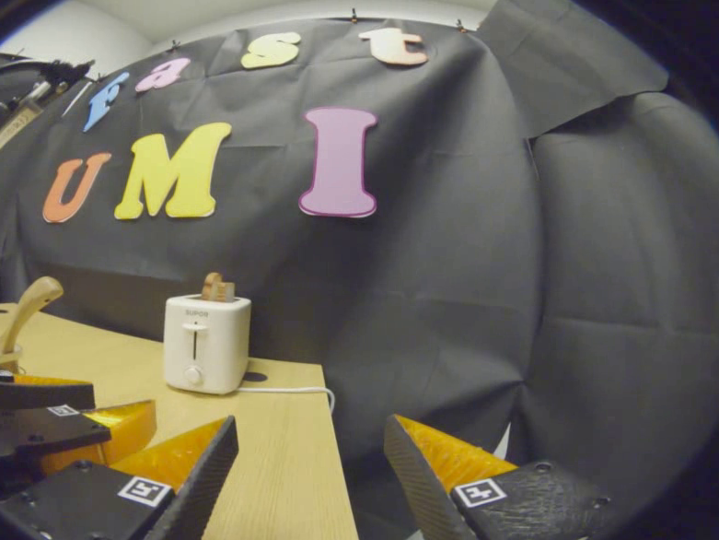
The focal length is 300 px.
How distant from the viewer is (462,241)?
2.030 feet

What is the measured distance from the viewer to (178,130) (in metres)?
0.681

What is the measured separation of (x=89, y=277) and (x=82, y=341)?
9.63 inches

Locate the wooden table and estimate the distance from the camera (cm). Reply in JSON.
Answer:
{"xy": [276, 487], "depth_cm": 20.6}

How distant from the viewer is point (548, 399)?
0.469 metres

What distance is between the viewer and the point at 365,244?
633 mm

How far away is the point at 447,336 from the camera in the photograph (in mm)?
601

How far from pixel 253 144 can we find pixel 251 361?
587mm

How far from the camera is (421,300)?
24.29 inches

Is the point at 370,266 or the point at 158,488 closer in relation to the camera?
the point at 158,488

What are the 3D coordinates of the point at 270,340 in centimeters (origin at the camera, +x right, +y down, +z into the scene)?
(-19.3, 17.2, 62.2)

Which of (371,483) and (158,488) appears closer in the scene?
(158,488)

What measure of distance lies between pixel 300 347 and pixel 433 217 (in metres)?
0.427

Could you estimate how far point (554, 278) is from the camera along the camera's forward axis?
0.539m

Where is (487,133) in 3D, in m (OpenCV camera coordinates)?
(0.330, -0.394, 0.638)

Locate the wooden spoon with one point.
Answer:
[23, 311]

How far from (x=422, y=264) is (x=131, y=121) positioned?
3.560ft

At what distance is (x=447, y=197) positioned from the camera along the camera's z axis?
632 mm
